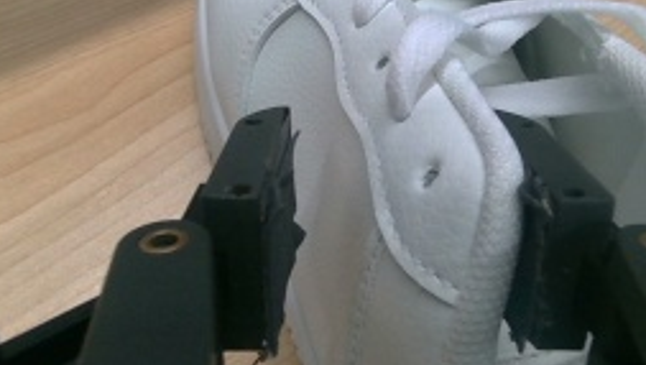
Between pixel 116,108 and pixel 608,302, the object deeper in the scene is pixel 116,108.
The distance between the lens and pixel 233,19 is 14.7 centimeters.
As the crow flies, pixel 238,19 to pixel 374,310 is 9.0 centimeters.
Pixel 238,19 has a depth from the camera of 14.5 centimeters.
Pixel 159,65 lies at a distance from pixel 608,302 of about 16.7 centimeters.
